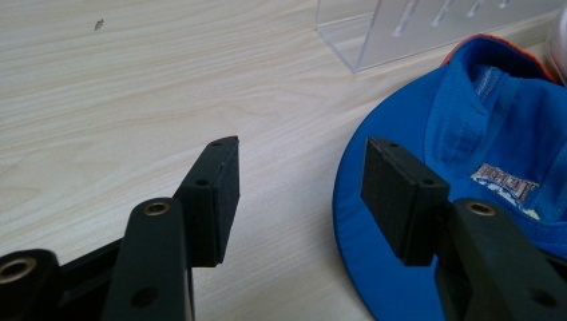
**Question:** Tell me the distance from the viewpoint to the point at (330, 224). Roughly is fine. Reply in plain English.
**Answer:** The camera sees the point at (330, 224) at a depth of 16 cm.

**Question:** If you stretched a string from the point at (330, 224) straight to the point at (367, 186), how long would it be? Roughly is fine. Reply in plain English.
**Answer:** Taking depth into account, the point at (330, 224) and the point at (367, 186) are 6 cm apart.

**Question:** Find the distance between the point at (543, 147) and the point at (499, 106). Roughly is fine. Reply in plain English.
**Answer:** Measured in 3D, the distance from the point at (543, 147) to the point at (499, 106) is 4 cm.

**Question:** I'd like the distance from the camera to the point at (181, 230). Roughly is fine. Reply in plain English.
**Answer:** The range from the camera to the point at (181, 230) is 7 cm.

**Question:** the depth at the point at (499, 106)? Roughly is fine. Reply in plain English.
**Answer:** The distance from the camera to the point at (499, 106) is 19 cm.

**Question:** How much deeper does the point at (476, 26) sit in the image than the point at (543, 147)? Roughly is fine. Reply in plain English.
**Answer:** The depth gap between the point at (543, 147) and the farther point at (476, 26) is 9 cm.

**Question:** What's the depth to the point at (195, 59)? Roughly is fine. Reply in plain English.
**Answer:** The depth of the point at (195, 59) is 23 cm.

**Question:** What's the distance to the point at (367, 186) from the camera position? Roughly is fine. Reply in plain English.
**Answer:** Relative to the camera, the point at (367, 186) sits at a depth of 11 cm.

